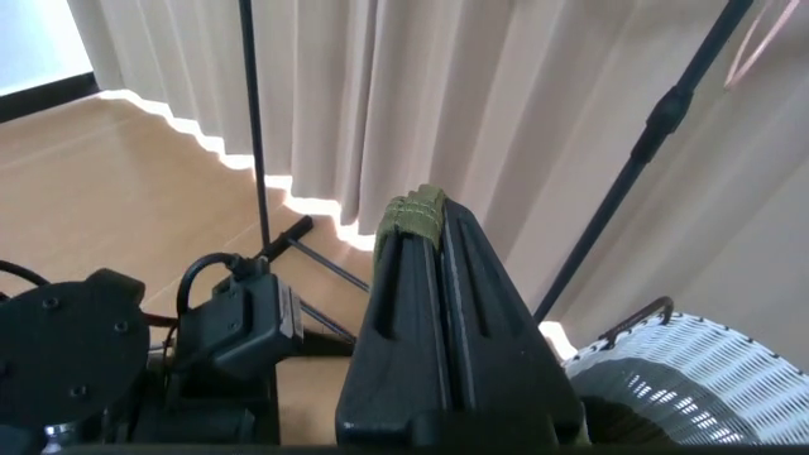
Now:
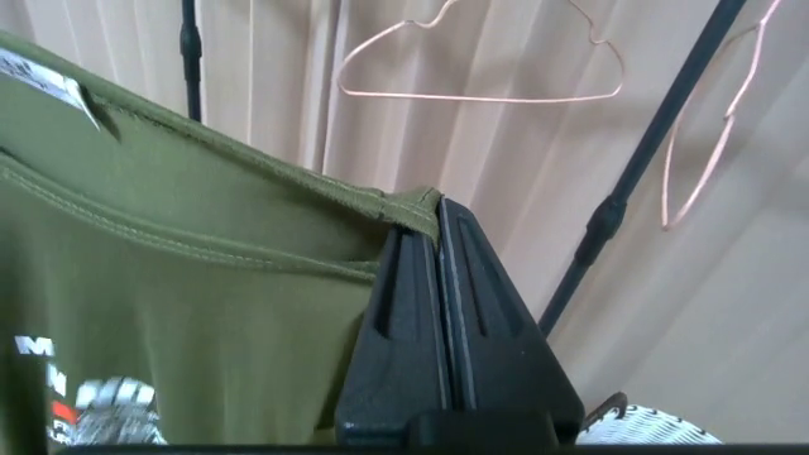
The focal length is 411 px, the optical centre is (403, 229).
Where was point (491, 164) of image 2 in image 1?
[547, 71]
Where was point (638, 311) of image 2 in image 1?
[694, 228]
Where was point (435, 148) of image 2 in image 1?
[488, 54]
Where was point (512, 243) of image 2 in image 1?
[564, 156]
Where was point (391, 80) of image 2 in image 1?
out of view
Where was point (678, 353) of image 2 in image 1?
[732, 272]
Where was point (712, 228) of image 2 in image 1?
[789, 135]
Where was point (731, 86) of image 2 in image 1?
out of view
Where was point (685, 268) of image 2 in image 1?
[752, 181]
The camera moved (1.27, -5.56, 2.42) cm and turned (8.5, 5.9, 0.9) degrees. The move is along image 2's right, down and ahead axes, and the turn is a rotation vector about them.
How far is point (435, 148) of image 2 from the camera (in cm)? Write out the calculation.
Same point in image 1: (488, 54)
Lens distortion: small
Without the rotation = (488, 54) rotated by (-8.5, -5.9, -0.9) degrees = (439, 123)
Parallax in y = 123 - 148 = -25 px
Pixels from centre = 123 - 229 = -106 px
Depth = (focal length * move down - pixels from centre * move ahead) / parallax = (411 * (-5.56) - (-106) * 2.42) / (-25) = (-2285.16 - (-256.52)) / (-25) = -2028.64 / (-25) = 81.1 cm
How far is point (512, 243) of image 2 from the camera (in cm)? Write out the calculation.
Same point in image 1: (564, 156)
Lens distortion: small
Without the rotation = (564, 156) rotated by (-8.5, -5.9, -0.9) degrees = (514, 217)
Parallax in y = 217 - 243 = -26 px
Pixels from centre = 217 - 229 = -12 px
Depth = (focal length * move down - pixels from centre * move ahead) / parallax = (411 * (-5.56) - (-12) * 2.42) / (-26) = (-2285.16 - (-29.04)) / (-26) = -2256.12 / (-26) = 86.8 cm
